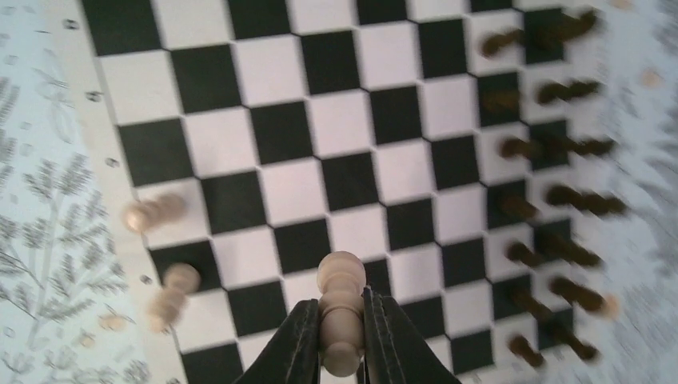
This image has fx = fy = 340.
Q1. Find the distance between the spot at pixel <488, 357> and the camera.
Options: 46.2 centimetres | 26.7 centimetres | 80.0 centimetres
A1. 26.7 centimetres

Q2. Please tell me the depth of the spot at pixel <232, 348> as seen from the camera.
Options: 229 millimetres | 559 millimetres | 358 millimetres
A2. 229 millimetres

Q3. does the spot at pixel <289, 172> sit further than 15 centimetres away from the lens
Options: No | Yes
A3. Yes

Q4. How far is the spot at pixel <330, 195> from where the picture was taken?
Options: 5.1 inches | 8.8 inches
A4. 8.8 inches

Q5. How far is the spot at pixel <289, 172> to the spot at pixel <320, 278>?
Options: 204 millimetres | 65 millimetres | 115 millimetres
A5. 115 millimetres

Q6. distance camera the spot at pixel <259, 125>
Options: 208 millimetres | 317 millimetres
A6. 208 millimetres

